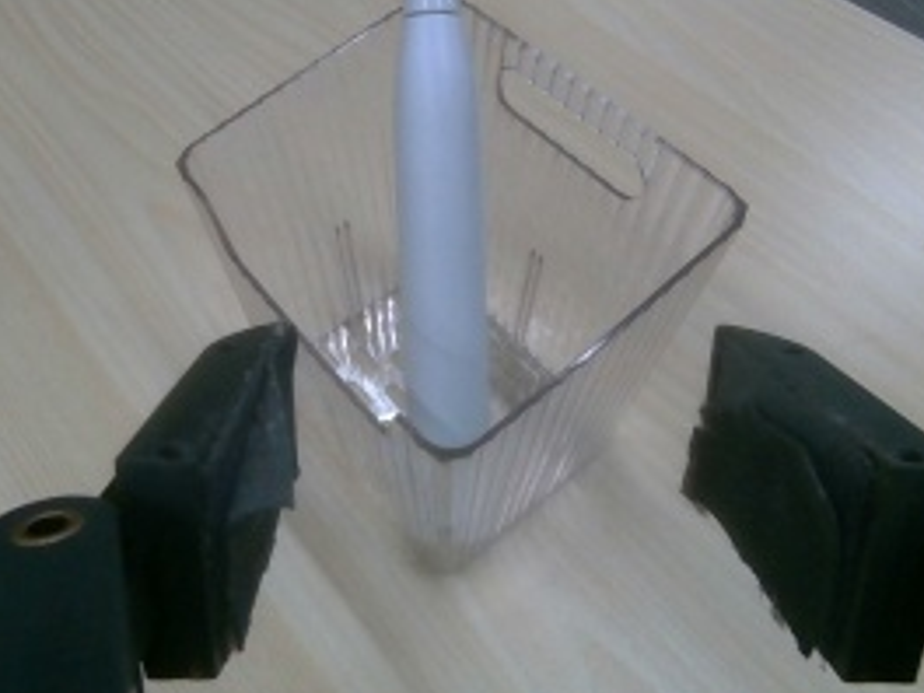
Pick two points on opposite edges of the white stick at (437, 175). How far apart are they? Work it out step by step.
Physical size ≈ 2.1 cm
Endpoints: (396, 177), (477, 175)
Apparent size = √((477 - 396)² + (177 - 175)²) = 81 px
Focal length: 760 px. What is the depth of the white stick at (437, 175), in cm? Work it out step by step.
Depth = focal length · physical size / apparent size = 760 · 2.1 / 81 = 19.7 cm
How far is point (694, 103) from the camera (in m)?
0.36
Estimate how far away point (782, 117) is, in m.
0.35
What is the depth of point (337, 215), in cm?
24.5
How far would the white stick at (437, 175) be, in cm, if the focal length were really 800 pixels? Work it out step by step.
Depth = focal length · physical size / apparent size = 800 · 2.1 / 81 = 20.7 cm
